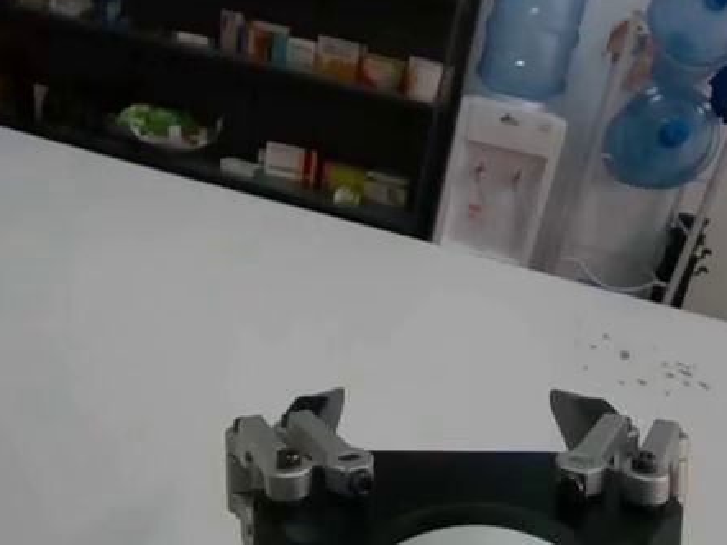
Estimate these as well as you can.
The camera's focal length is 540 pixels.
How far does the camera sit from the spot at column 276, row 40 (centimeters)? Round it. 186 cm
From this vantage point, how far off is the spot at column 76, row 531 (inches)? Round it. 10 in
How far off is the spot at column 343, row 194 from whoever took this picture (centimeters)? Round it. 181 cm
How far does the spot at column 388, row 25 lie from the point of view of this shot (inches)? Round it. 70 in
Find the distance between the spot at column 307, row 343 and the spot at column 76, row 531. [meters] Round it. 0.19 m
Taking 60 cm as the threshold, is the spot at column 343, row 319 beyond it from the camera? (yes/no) no
